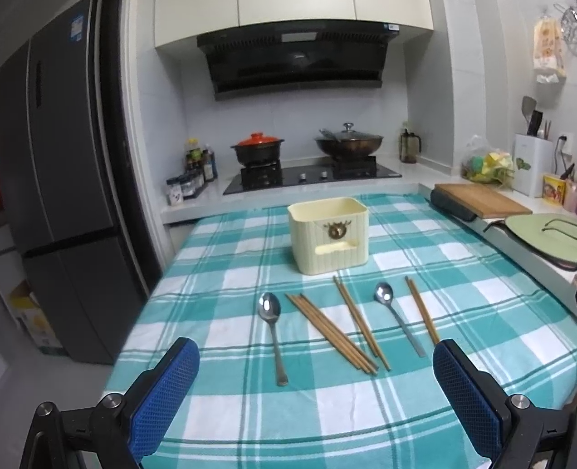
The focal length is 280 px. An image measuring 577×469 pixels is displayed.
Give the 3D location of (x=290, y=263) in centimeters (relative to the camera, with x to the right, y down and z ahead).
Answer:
(0.3, 6.7, 64.4)

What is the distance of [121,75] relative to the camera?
0.737 m

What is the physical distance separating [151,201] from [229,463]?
0.920 metres

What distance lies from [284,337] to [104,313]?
1.148 m

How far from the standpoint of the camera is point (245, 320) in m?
0.473

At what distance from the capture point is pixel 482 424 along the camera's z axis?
54 millimetres

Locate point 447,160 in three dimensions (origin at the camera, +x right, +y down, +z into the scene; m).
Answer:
(0.708, -0.354, 1.089)

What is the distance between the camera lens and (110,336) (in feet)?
3.857

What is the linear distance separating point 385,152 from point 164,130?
3.866ft

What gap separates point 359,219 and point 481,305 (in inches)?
11.67

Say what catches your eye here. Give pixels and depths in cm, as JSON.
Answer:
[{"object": "checked tablecloth", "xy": [271, 437], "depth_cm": 26.0}, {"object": "cream box", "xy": [329, 235], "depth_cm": 55.5}]

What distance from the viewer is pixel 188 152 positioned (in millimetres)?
1322

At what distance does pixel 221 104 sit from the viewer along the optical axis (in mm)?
1382

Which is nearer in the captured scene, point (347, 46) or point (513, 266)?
point (513, 266)

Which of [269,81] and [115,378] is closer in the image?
[115,378]

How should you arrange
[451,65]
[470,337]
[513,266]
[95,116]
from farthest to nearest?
[451,65], [95,116], [513,266], [470,337]

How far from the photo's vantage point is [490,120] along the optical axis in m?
0.935

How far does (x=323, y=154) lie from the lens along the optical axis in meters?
1.514
